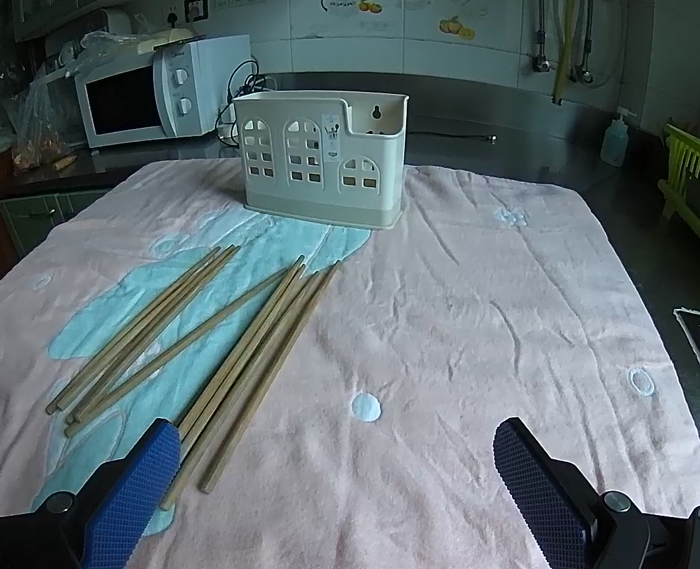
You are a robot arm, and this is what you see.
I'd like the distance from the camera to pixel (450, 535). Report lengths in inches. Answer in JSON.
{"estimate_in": 6.6}
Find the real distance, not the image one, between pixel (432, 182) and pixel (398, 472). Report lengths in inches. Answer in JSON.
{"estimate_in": 17.1}
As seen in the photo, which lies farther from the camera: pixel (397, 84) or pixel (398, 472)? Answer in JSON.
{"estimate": "pixel (397, 84)"}
